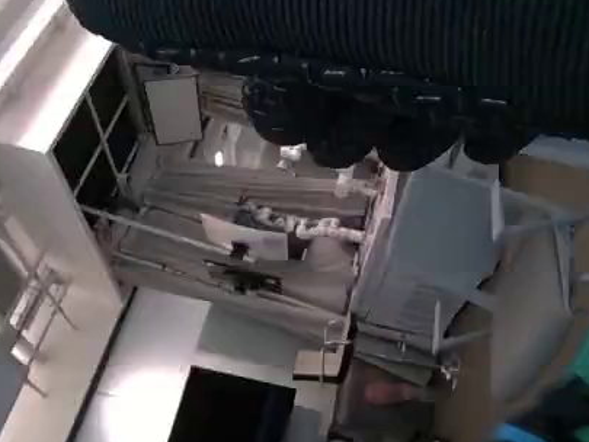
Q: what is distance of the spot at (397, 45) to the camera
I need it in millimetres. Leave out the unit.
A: 75
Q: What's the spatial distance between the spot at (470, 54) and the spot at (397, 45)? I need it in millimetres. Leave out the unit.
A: 9
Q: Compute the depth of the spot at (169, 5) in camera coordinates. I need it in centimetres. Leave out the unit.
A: 8.5
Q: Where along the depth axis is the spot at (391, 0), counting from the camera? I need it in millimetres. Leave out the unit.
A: 74
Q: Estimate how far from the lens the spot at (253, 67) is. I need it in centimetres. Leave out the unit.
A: 8.7
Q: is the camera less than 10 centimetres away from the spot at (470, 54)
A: yes
